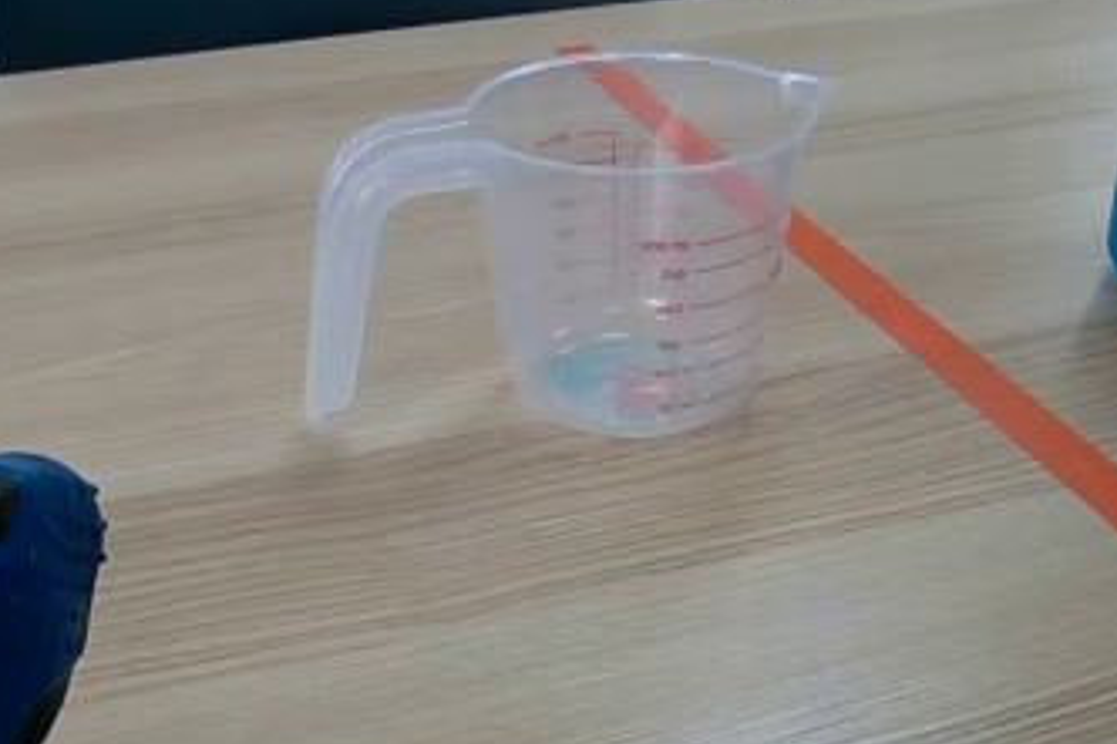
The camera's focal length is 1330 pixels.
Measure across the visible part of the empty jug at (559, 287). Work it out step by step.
True size ~ 10.5 cm
Endpoints: (551, 414), (575, 55)
Apparent size = sqrt((575 - 551)**2 + (414 - 55)**2) = 360 px
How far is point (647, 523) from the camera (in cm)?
34.5
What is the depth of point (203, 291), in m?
0.46
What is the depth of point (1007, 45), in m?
0.67
